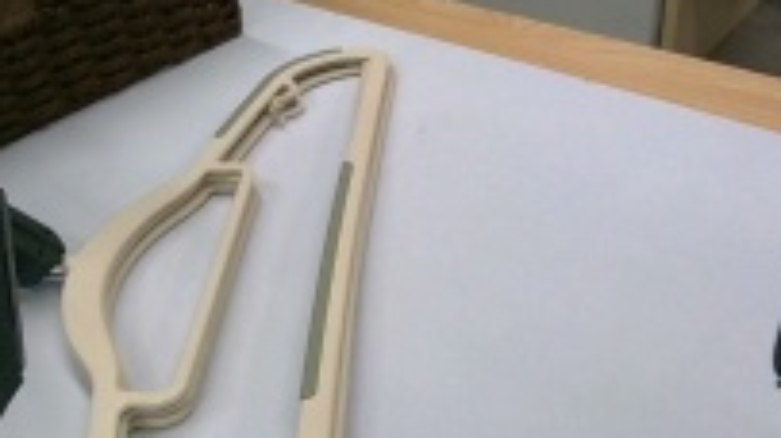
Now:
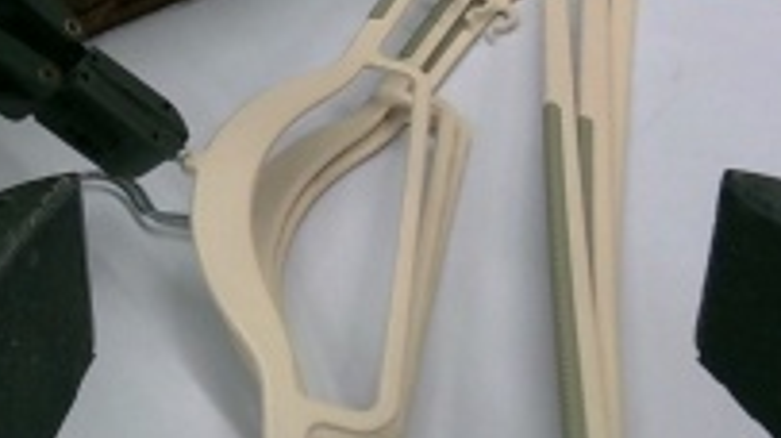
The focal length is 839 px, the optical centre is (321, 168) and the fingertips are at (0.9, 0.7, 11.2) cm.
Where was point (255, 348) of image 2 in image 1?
[90, 364]
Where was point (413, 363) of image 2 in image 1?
[205, 354]
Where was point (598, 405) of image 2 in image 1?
[334, 357]
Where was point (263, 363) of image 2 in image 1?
[95, 373]
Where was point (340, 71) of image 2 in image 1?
[186, 179]
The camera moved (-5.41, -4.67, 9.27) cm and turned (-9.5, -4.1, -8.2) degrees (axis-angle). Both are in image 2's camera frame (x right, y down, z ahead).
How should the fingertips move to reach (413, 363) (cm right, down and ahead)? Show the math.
Match in image 1: (205, 354)
Lens distortion: small
With the camera's turn undone = (205, 354) rotated by (9.5, 4.1, 8.2) degrees = (253, 198)
Disparity in y = 198 - 363 = -165 px
Pixels from centre = 198 - 168 = 30 px
Depth = (focal length · move down - pixels from centre · move ahead) / disparity = (839 · (-4.67) - 30 · 9.27) / (-165) = (-3918.13 - 278.1) / (-165) = -4196.23 / (-165) = 25.4 cm
Right of the camera = (x - centre x) · depth / focal length = (413 - 321) · 25.4 / 839 = 2.8 cm
Down from the camera = (y - centre y) · depth / focal length = (363 - 168) · 25.4 / 839 = 5.9 cm
Offset = (right, down, depth) - fingertips = (2.8, 5.9, 25.4) - (0.9, 0.7, 11.2) = (1.9, 5.2, 14.2) cm
Between the fingers? no
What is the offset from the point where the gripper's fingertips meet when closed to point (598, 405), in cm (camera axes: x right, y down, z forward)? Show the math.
Match in image 1: (334, 357)
Lens distortion: small
With the camera's turn undone = (334, 357) rotated by (9.5, 4.1, 8.2) degrees = (376, 220)
Disparity in x = 376 - 598 = -222 px
Pixels from centre = 376 - 321 = 55 px
Depth = (focal length · move right - pixels from centre · move ahead) / disparity = (839 · (-5.41) - 55 · 9.27) / (-222) = (-4538.99 - 509.85) / (-222) = -5048.84 / (-222) = 22.7 cm
Right of the camera = (x - centre x) · depth / focal length = (598 - 321) · 22.7 / 839 = 7.5 cm
Down from the camera = (y - centre y) · depth / focal length = (405 - 168) · 22.7 / 839 = 6.4 cm
Offset = (right, down, depth) - fingertips = (7.5, 6.4, 22.7) - (0.9, 0.7, 11.2) = (6.6, 5.7, 11.5) cm
Between the fingers? no
